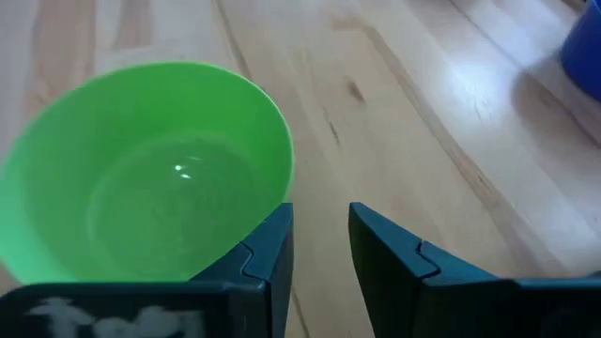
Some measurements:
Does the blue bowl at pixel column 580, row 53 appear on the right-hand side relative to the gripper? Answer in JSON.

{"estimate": true}

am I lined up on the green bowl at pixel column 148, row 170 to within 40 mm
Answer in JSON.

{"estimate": false}

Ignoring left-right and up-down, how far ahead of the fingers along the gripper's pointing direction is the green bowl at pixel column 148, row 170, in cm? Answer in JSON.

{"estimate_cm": 6.7}

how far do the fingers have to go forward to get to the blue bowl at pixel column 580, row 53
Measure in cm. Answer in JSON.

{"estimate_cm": 14.9}

